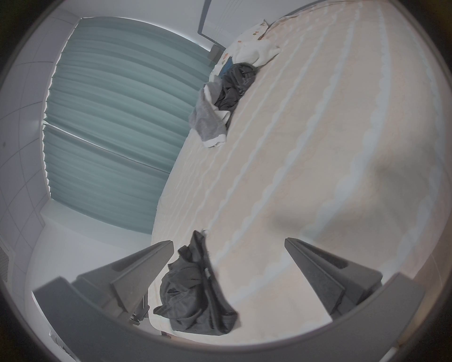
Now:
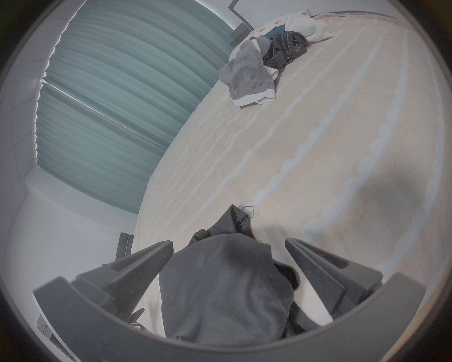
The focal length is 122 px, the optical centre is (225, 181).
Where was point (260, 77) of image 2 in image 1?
[213, 124]
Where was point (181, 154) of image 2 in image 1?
[177, 183]
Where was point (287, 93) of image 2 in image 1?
[232, 137]
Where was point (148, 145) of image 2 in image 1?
[153, 171]
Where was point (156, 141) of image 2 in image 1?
[159, 167]
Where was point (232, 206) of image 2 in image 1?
[195, 231]
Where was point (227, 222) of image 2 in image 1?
[193, 241]
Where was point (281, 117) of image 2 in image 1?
[225, 162]
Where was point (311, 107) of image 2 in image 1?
[240, 154]
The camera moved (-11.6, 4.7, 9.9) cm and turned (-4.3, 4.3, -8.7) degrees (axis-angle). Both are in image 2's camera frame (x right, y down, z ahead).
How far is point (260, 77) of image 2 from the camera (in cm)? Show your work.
Match in image 1: (213, 124)
Lens distortion: too large to triangulate
Estimated depth: about 23.4 cm
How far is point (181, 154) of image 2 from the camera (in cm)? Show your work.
Match in image 1: (177, 183)
Lens distortion: small
Corrected for the turn = (177, 183) rotated by (4.3, -4.3, 8.7) degrees = (167, 166)
Shift in x = 167 - 181 = -14 px
Pixels from centre = 167 - 225 = -58 px
Depth = (focal length * move right - pixels from centre * move ahead) / shift = (122 * (-11.6) - (-58) * 9.9) / (-14) = (-1415.2 - (-574.2)) / (-14) = -841 / (-14) = 60.1 cm
